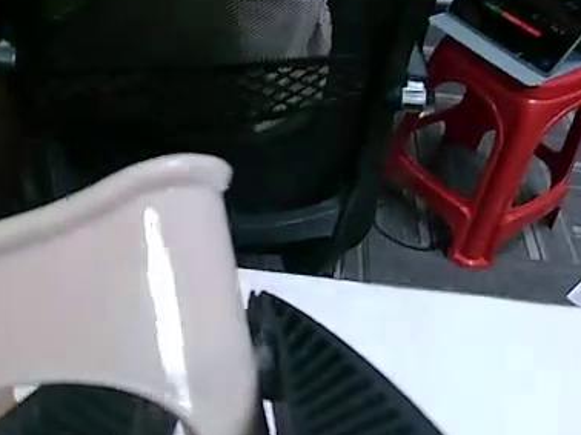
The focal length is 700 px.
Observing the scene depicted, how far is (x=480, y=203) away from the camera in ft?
4.600

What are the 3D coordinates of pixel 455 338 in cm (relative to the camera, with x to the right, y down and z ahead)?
(10.9, 8.0, 48.0)

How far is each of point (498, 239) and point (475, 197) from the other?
10.3 centimetres

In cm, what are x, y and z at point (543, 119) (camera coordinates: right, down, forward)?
(43.4, -17.1, 124.6)

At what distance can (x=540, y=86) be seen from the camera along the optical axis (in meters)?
1.206

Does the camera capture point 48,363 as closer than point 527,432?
Yes

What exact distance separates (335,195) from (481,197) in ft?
1.775

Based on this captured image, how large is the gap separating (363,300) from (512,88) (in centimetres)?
85.4

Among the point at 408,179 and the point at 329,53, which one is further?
the point at 408,179

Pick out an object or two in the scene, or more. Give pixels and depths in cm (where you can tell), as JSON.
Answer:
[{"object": "black chair", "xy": [191, 13]}, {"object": "red stool", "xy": [501, 137], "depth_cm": 129.4}]

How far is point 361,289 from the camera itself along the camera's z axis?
498mm

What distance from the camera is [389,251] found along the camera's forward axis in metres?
1.512

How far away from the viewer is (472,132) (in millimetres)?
1623

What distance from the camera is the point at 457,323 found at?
488mm

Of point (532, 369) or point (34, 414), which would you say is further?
point (532, 369)

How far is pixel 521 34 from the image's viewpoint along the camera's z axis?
1.203 metres

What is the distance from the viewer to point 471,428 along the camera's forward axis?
438 millimetres

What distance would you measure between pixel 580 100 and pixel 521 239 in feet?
1.285
